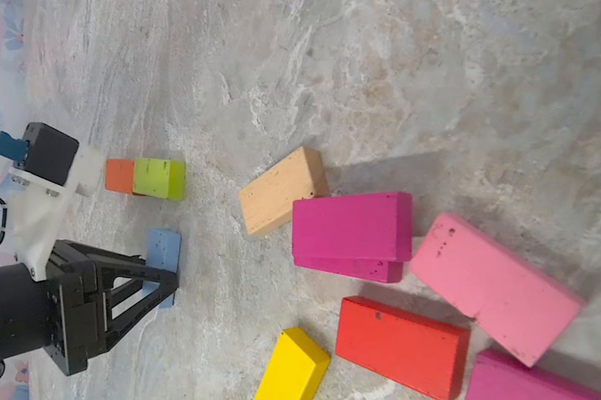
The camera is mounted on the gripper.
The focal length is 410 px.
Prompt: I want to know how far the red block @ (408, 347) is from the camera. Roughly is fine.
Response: 19 centimeters

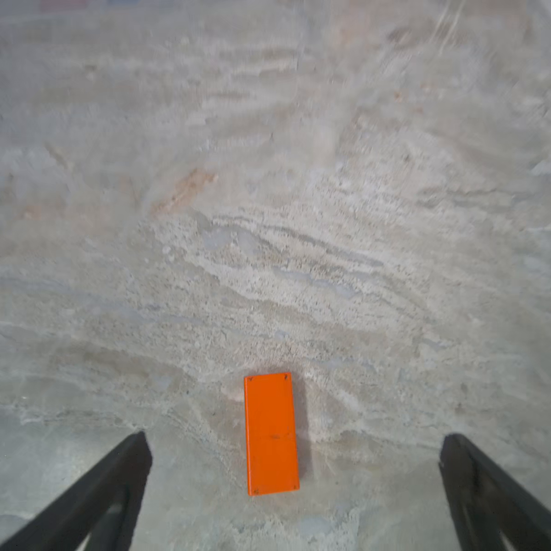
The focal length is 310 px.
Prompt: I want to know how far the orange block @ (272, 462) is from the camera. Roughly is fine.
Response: 18 centimeters

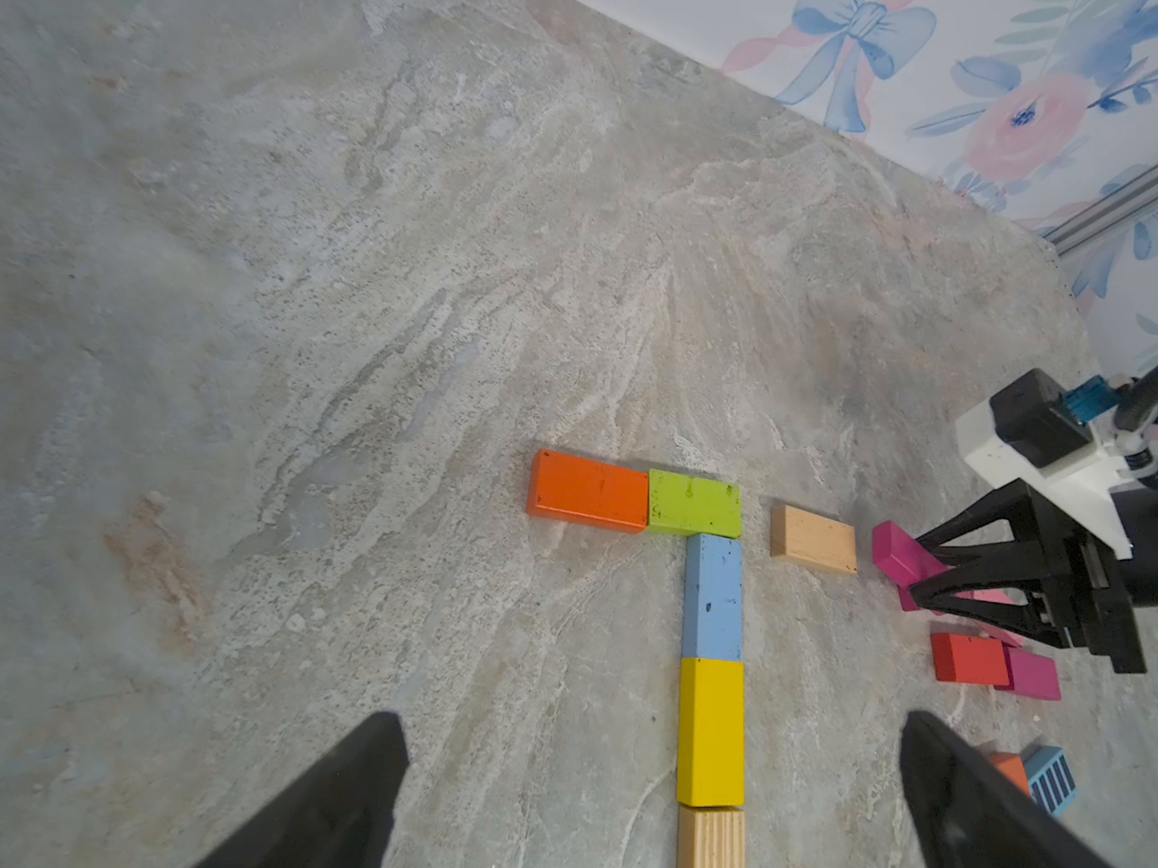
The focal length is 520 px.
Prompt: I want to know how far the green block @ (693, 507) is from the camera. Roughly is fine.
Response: 29 centimeters

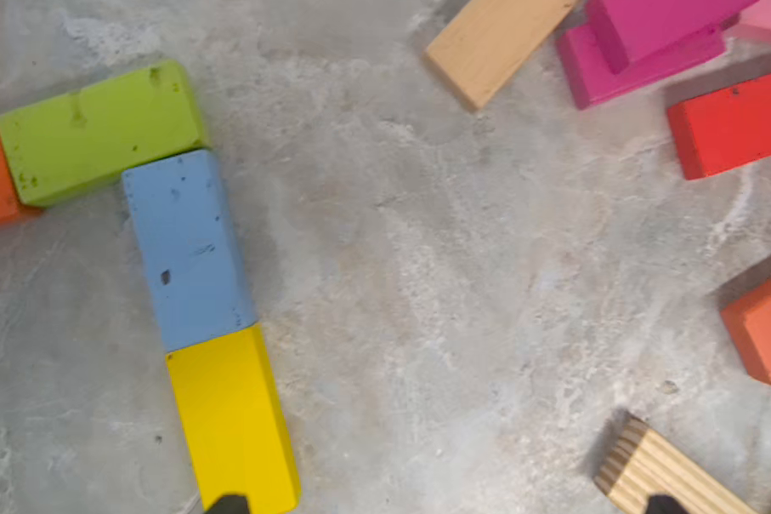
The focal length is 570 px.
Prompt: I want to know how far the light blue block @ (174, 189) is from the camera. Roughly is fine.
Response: 20 centimeters

